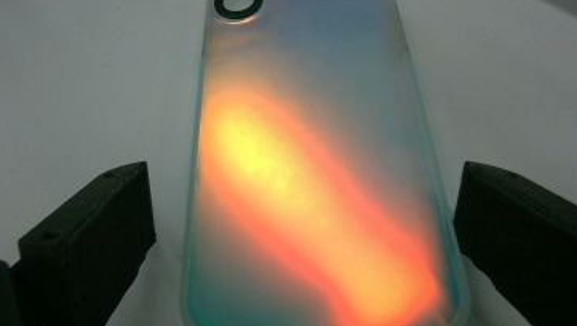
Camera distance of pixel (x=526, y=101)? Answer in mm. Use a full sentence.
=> Pixel (x=526, y=101) sits 126 millimeters from the camera.
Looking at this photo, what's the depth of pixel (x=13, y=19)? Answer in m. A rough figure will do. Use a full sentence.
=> Pixel (x=13, y=19) lies at roughly 0.16 meters from the camera.
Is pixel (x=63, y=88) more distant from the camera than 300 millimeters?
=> Nope
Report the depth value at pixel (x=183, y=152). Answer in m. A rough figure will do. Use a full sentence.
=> Measured from the camera, pixel (x=183, y=152) is 0.12 meters away.
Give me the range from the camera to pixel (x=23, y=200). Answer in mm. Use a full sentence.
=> The depth of pixel (x=23, y=200) is 119 millimeters.
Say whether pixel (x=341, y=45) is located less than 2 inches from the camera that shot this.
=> Nope
